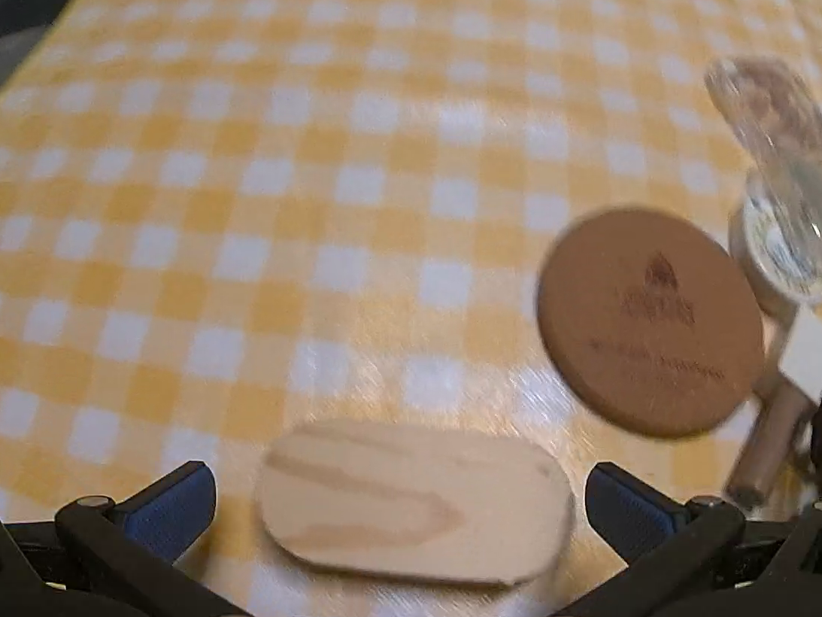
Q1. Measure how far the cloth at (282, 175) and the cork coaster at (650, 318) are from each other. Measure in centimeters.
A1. About 16.0 centimeters

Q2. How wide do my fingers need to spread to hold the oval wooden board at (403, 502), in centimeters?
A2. About 4.4 centimeters

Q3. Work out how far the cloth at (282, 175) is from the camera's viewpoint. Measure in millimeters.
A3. About 228 millimeters

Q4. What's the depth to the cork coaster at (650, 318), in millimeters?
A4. About 199 millimeters

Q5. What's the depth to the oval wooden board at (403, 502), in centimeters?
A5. About 15.6 centimeters

